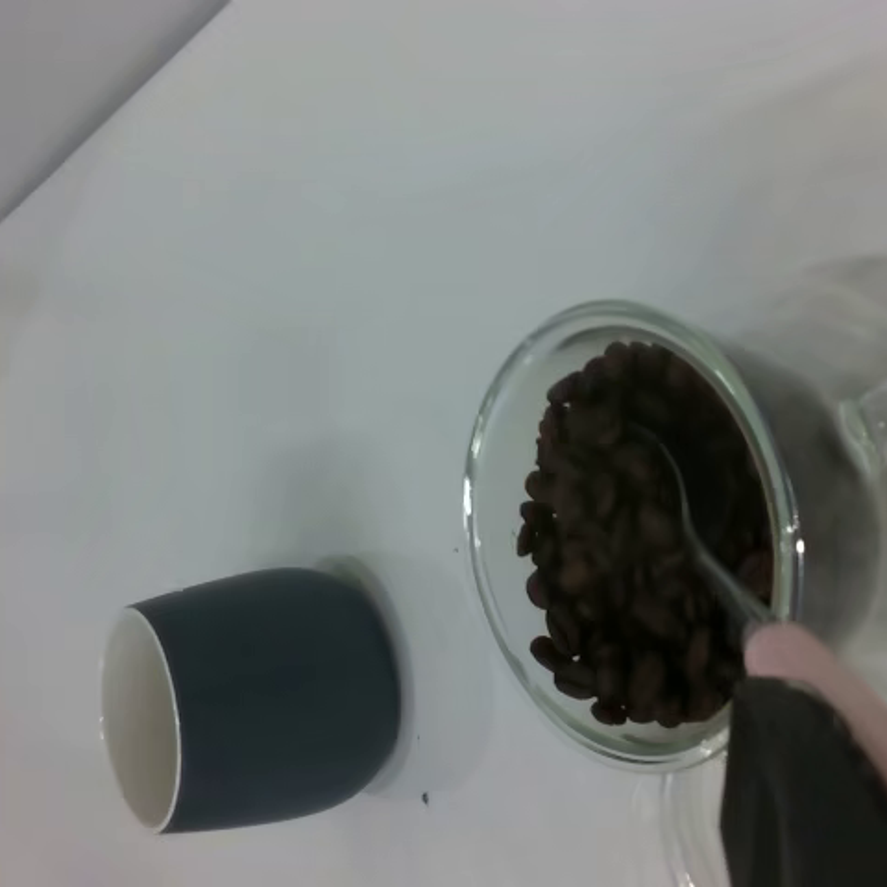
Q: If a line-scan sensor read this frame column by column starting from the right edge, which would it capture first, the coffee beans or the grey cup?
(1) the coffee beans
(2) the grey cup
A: 1
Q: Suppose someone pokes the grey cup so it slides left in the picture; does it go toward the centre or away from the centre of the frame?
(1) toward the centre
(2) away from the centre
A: 2
